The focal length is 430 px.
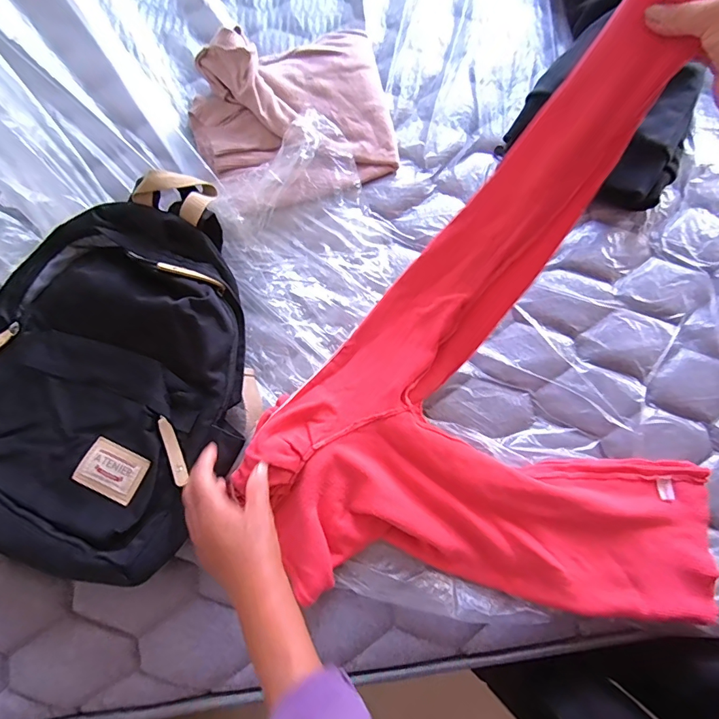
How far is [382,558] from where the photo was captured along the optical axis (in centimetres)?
51.3

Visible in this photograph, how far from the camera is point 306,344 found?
0.568 m

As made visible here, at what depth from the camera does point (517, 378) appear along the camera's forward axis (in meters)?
0.564

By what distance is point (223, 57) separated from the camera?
60.3cm

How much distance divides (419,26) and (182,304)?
0.613 meters

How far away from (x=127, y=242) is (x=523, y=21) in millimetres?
730

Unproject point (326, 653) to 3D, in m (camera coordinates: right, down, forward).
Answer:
(-0.038, 0.337, 0.495)

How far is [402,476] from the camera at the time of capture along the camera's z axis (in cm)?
50.7

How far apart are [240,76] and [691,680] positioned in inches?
37.55

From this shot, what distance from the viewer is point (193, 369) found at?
0.500 metres

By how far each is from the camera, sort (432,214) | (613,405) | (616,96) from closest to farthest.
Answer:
(616,96), (613,405), (432,214)

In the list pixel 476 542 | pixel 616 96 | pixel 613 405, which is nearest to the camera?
pixel 616 96

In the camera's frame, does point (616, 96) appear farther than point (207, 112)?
No

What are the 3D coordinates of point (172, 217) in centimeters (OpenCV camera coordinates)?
(-22.9, -17.4, 52.9)

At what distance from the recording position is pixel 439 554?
499 mm

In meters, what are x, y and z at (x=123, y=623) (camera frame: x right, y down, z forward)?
(-0.278, 0.310, 0.507)

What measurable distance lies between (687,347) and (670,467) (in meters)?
0.177

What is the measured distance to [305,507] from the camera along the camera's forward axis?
48.3 cm

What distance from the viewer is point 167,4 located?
66.4cm

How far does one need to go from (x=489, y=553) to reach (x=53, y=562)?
46.6 centimetres

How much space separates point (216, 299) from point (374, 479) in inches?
11.13

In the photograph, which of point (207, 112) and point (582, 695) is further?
point (207, 112)

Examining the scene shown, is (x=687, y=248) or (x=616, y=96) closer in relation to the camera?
(x=616, y=96)
